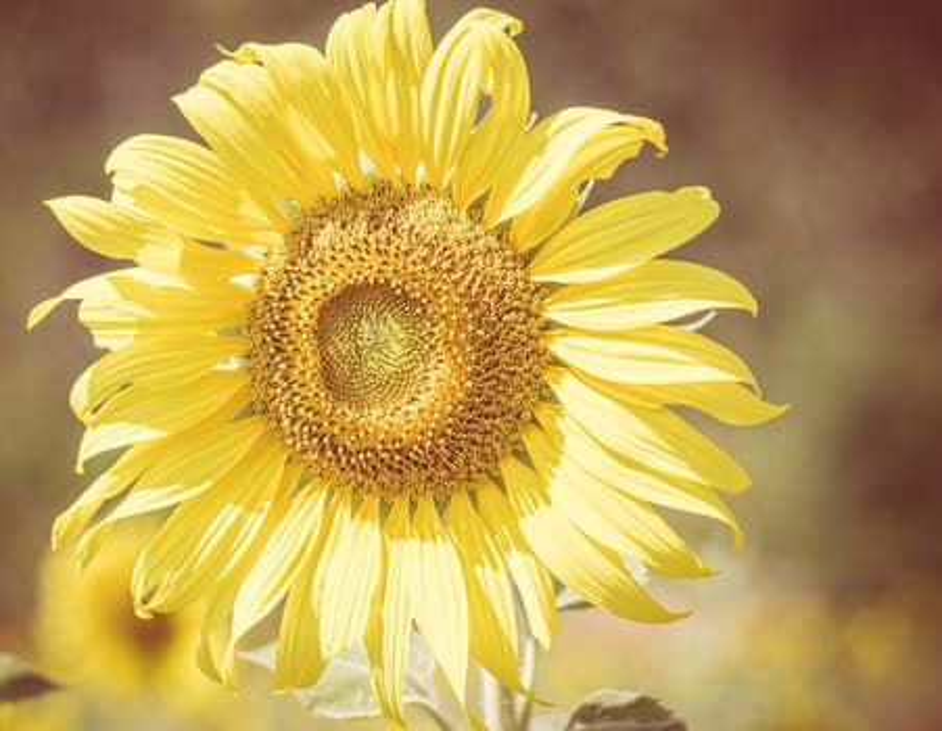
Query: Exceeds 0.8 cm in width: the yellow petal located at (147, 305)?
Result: Yes
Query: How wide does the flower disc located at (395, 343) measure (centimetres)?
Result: Around 8.9 cm across.
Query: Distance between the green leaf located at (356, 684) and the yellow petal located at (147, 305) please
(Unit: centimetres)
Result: Around 13.6 cm, point to point.
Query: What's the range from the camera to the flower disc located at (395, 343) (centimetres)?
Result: The flower disc located at (395, 343) sits about 59.3 cm away.
